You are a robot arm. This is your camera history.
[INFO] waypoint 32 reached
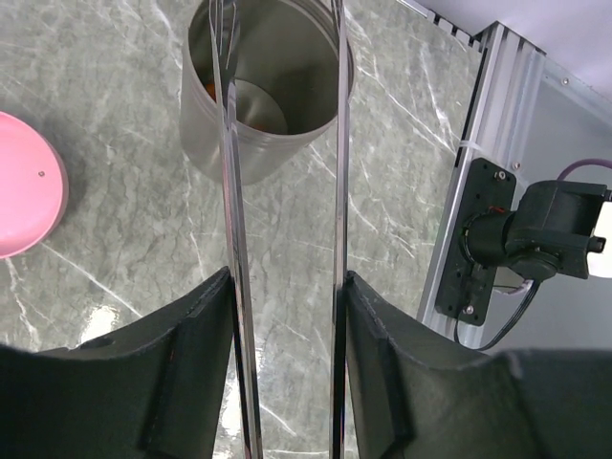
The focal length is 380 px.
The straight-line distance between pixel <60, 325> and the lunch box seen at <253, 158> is 0.219 m.
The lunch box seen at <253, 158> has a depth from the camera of 0.259 m.
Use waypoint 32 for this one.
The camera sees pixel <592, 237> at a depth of 0.304 m.
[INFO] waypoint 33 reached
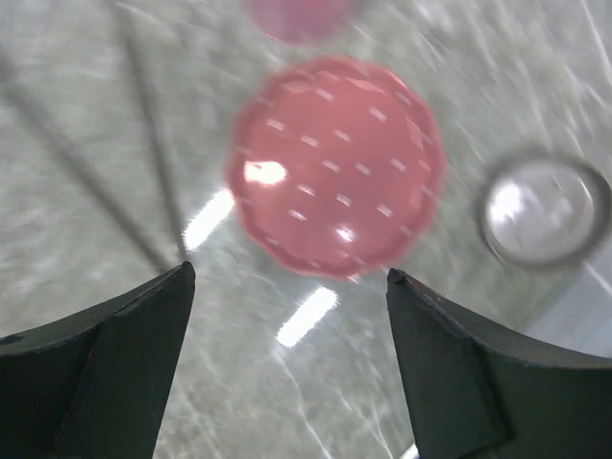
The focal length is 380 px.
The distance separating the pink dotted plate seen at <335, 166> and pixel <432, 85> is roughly 0.123 m.
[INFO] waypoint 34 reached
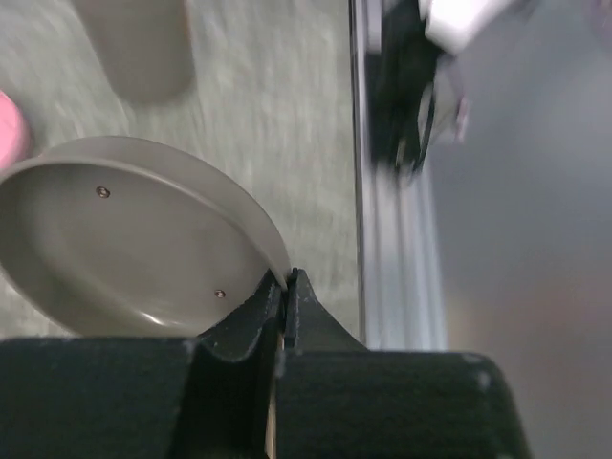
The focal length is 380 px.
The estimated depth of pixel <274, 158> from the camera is 0.458 m.
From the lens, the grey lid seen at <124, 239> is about 0.152 m away.
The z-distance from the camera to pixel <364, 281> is 0.421 m.
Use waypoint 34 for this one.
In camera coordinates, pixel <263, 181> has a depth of 0.445 m.
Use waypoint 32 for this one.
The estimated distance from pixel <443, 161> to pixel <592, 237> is 0.188 m.
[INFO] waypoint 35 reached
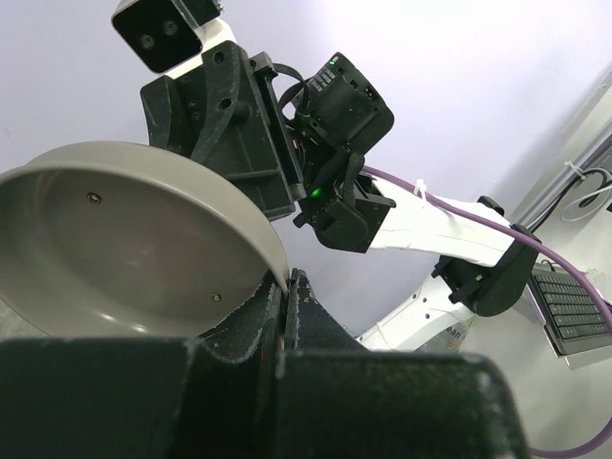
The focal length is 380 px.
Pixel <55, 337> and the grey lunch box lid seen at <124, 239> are 0.051 m apart.
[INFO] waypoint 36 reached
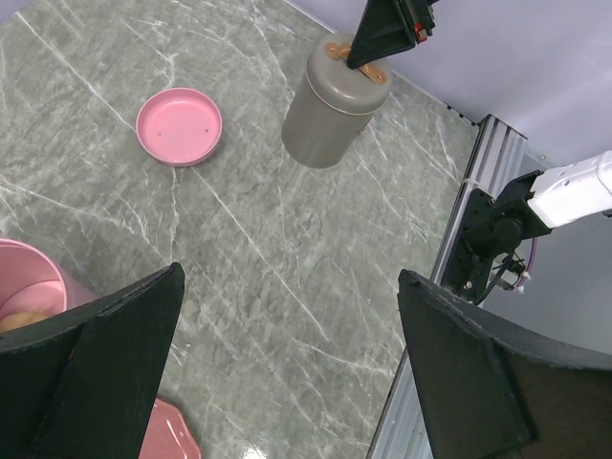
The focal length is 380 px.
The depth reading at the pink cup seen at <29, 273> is 0.362 m.
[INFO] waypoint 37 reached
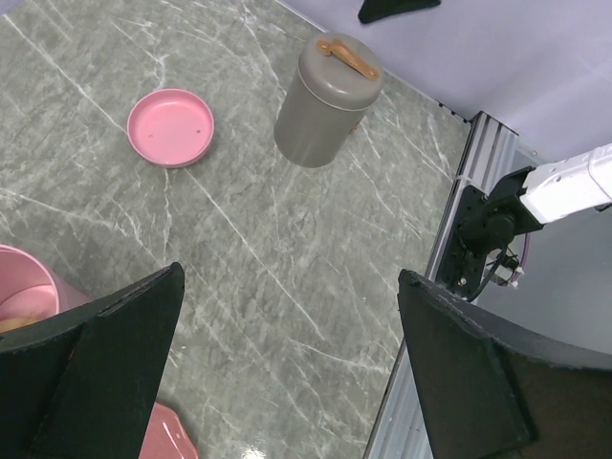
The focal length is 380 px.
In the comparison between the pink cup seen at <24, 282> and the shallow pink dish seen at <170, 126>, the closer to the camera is the pink cup.
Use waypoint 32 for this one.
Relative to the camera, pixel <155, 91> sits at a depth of 0.346 m.
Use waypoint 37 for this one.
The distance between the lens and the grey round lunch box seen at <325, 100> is 0.441 m.
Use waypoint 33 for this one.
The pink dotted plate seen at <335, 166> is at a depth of 0.347 m.
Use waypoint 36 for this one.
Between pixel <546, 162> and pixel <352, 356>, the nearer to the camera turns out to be pixel <352, 356>.
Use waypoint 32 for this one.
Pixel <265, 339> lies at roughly 0.368 m from the camera.
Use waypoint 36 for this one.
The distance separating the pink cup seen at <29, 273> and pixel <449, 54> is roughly 0.721 m.
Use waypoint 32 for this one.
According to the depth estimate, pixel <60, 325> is 0.310 m from the camera.
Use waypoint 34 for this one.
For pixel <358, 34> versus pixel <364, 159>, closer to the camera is pixel <364, 159>.
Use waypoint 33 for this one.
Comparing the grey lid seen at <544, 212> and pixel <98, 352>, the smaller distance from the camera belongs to pixel <98, 352>.
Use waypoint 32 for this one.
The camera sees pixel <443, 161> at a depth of 0.454 m.
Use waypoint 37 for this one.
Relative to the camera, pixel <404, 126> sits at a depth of 0.667 m.
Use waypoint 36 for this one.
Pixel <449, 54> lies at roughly 0.680 m from the camera.
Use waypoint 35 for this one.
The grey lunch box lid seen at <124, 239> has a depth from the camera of 0.149 m.
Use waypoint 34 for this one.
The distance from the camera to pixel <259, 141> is 0.463 m.
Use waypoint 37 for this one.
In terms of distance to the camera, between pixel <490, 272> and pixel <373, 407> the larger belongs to pixel <490, 272>.
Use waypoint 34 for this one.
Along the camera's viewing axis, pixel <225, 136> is 0.458 m out.
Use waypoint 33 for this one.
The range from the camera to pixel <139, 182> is 0.348 m.
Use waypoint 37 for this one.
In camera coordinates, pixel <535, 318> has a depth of 0.604 m.
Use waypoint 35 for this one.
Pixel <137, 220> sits 0.141 m from the camera.
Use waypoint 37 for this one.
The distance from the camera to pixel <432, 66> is 0.708 m.
